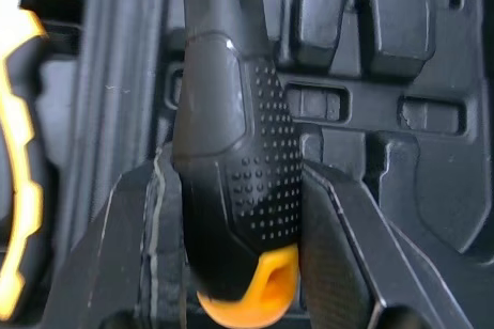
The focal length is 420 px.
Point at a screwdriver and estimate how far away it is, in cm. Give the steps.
Location: (234, 151)
Edge pixels: (176, 118), (291, 116)
Size in the image = √((291 - 176)² + (118 - 116)²) = 115 px
Actual size ≈ 2.3 cm
Depth = focal length · actual size / size in the image = 420 · 2.3 / 115 = 8.4 cm
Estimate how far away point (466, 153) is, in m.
0.155
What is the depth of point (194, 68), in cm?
8.4
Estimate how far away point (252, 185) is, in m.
0.077
